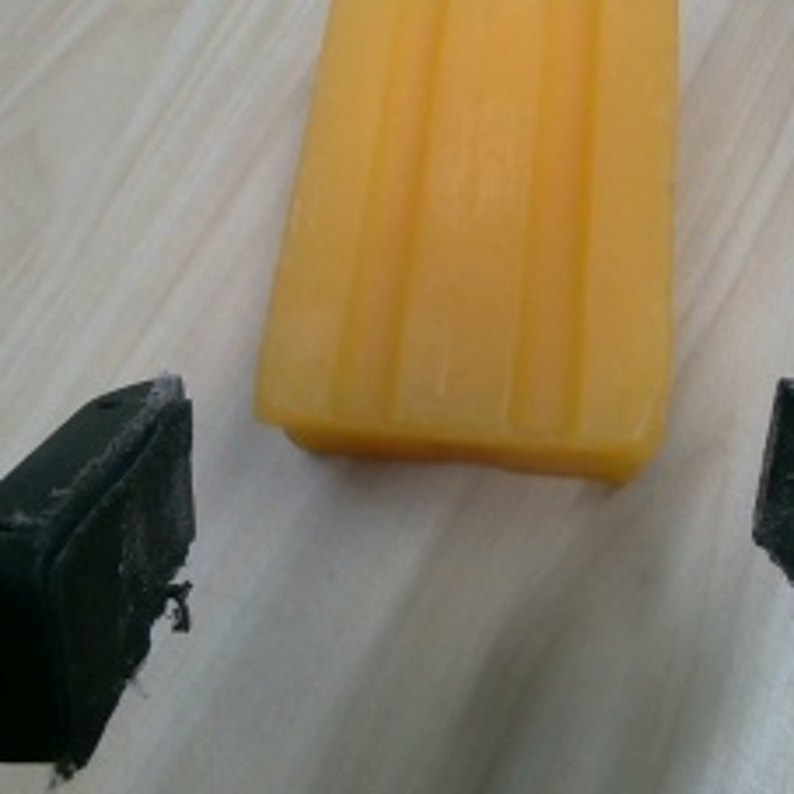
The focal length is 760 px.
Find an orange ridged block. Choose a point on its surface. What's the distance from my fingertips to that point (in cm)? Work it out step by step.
Where the fingertips would meet: pixel (474, 425), depth: about 11.4 cm
Orange ridged block: pixel (466, 330), depth: about 13.1 cm
Ahead = object depth - fingertip depth = 13.1 - 11.4 = 1.7 cm
Right of the fingertips: about 0.0 cm
Down from the fingertips: about -1.5 cm
Straight-line distance = sqrt(ahead^2 + right^2 + down^2) = sqrt(1.7^2 + 0.0^2 + (-1.5)^2) = 2.3 cm
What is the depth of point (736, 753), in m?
0.13
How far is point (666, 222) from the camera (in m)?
0.13
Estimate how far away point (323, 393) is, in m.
0.13
